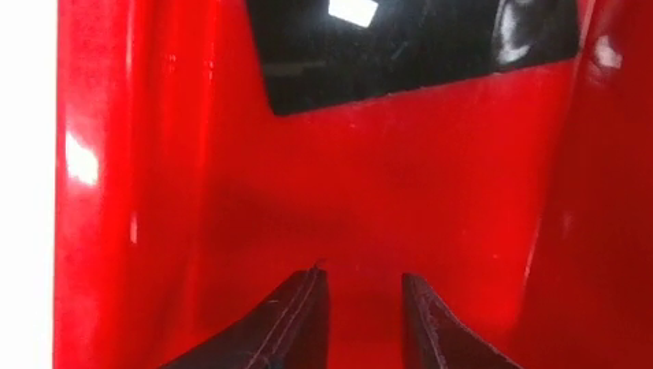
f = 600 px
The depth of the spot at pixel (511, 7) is six inches.
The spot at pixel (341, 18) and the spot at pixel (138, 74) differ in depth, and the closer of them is the spot at pixel (138, 74).
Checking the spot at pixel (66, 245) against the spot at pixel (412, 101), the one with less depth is the spot at pixel (66, 245).
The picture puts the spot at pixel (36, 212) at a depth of six inches.
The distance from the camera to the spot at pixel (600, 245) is six inches.
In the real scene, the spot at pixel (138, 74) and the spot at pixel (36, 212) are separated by three inches, point to point.
